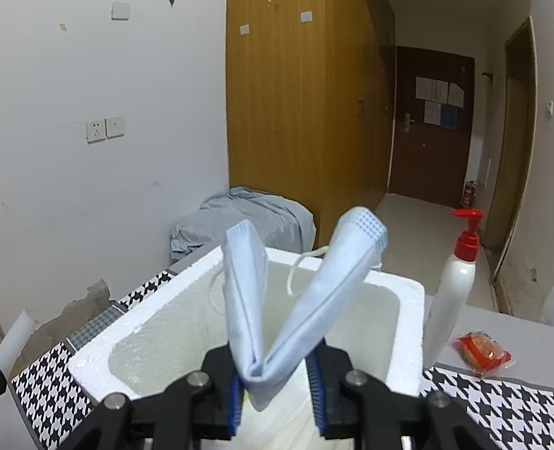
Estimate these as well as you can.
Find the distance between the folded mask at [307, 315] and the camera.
0.09 meters.
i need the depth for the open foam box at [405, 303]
0.17 meters.
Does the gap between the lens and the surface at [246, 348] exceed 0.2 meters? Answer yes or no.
No.
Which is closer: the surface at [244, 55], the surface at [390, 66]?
The surface at [244, 55].
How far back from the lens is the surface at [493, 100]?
2.17 meters.
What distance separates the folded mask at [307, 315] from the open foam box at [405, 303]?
0.11 meters.
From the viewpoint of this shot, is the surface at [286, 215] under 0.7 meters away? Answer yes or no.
No.
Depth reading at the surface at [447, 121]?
2.90 meters.
